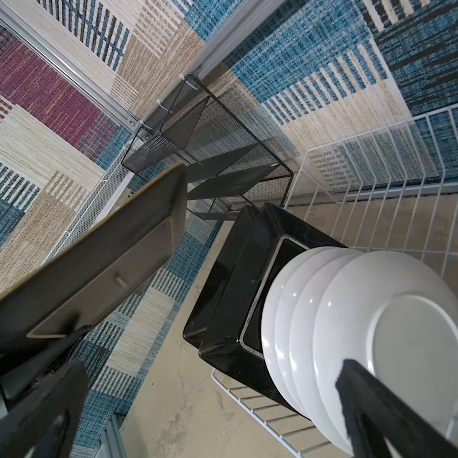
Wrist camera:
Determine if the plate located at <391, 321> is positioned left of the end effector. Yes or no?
No.
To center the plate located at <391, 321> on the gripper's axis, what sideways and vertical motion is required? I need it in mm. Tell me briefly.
Move 174 millimeters to the right and 101 millimeters down.
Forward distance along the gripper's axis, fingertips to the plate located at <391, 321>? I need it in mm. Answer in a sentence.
Along the gripper's pointing direction, the plate located at <391, 321> lies ahead of the fingertips by 124 millimeters.
